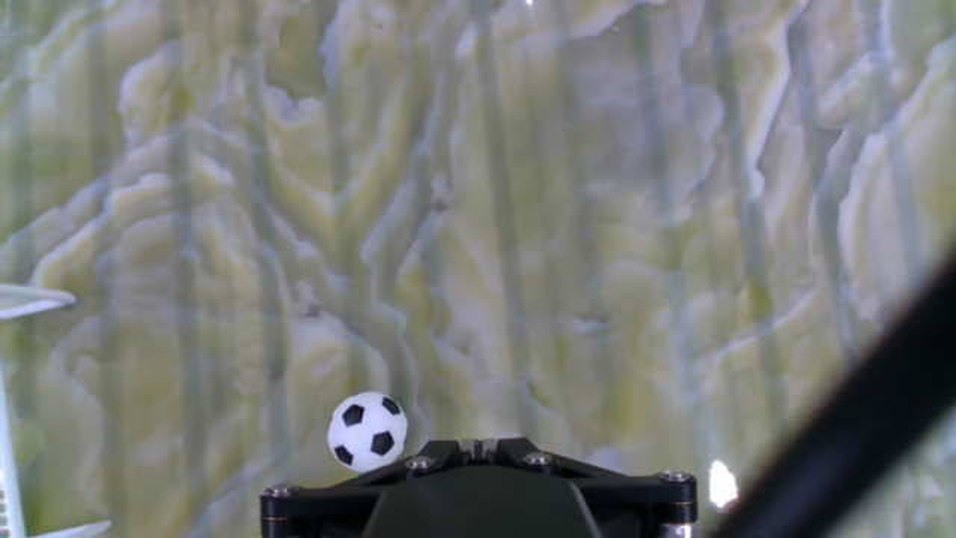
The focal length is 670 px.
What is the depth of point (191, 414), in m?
0.33
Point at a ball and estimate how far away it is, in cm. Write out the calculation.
Position in the image: (369, 423)
Edge pixels: (328, 444), (405, 418)
Span in pixels = sqrt((405 - 328)**2 + (444 - 418)**2) = 81 px
True span ~ 3.5 cm
Depth = focal length * true span / span in pixels = 670 * 3.5 / 81 = 29.0 cm
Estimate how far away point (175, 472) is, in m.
0.32
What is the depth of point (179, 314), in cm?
33.3
